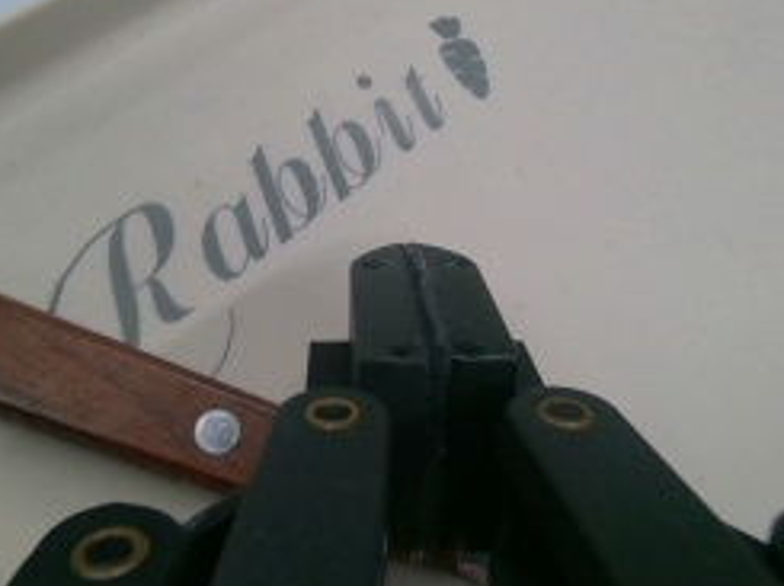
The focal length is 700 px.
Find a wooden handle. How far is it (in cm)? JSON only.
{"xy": [17, 357], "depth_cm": 9.7}
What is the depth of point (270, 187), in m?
0.12
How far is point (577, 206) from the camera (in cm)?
12.8
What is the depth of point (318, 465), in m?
0.07
